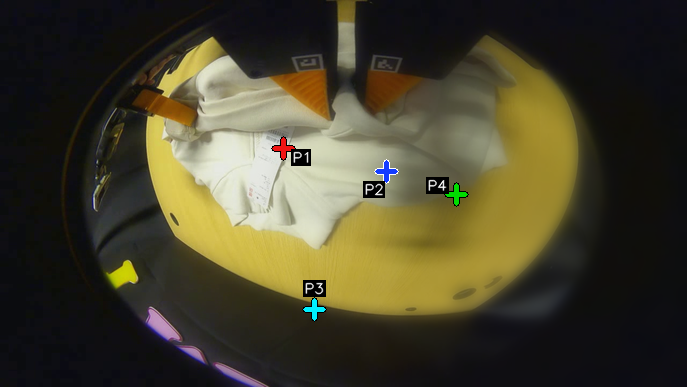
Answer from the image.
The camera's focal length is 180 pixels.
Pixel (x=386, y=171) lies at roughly 15.6 cm from the camera.
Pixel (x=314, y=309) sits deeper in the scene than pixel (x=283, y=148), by 14.7 cm.
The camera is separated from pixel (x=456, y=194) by 16.2 cm.
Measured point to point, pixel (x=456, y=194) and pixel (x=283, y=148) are 19.7 cm apart.
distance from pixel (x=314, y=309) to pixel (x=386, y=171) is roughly 40.5 cm
